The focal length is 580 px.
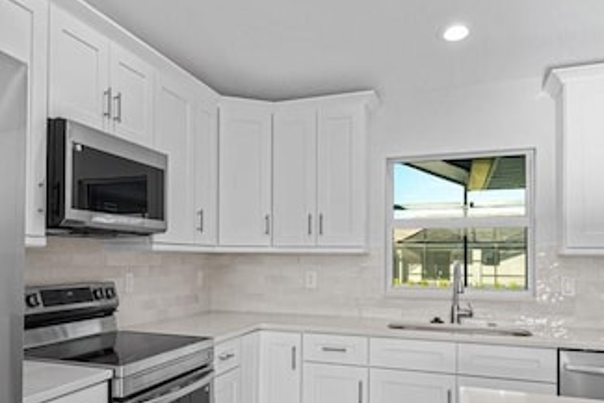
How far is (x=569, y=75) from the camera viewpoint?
11.5ft

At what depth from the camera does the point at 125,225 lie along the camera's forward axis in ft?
8.04

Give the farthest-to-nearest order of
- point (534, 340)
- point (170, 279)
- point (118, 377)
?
point (170, 279) → point (534, 340) → point (118, 377)

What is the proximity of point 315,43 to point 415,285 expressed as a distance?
1767 mm

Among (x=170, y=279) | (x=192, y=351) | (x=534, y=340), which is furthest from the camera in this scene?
(x=170, y=279)

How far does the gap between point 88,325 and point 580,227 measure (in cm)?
268

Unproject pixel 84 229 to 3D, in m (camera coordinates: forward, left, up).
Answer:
(2.31, 0.90, -0.11)

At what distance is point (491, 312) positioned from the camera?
378 cm

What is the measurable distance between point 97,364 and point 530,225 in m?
2.84

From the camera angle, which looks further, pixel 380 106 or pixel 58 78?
pixel 380 106

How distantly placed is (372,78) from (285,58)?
67 centimetres

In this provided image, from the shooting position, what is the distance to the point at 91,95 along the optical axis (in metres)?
2.45

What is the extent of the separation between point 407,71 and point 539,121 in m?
0.89

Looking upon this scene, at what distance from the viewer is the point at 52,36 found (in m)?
2.21

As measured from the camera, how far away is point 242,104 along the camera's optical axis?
388 cm

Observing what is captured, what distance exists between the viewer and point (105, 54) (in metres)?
2.55

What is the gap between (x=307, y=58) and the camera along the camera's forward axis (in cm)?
332

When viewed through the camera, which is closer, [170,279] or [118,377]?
[118,377]

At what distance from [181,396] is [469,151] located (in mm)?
2481

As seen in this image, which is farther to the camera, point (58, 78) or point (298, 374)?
point (298, 374)

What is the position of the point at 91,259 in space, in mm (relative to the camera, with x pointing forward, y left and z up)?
(2885, 1089, -297)

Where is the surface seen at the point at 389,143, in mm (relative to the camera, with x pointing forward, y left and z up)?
(4080, -564, 377)

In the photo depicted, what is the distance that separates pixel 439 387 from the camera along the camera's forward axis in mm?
3222
